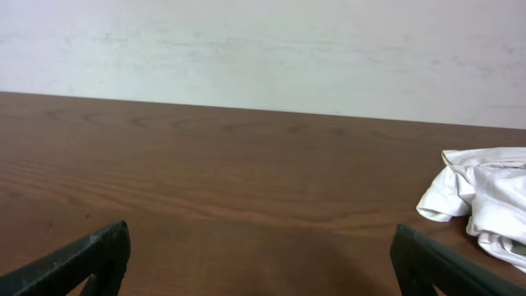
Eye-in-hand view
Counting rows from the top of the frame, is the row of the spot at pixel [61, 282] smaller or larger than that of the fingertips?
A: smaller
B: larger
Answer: B
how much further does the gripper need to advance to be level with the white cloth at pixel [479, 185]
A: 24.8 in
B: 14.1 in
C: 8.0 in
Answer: C
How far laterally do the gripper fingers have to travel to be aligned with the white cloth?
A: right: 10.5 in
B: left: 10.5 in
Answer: A
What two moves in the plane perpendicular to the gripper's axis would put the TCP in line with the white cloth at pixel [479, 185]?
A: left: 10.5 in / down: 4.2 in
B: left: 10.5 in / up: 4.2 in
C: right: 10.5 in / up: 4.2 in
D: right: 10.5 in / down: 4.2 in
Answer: D
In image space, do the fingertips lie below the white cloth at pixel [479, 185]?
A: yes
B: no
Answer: A
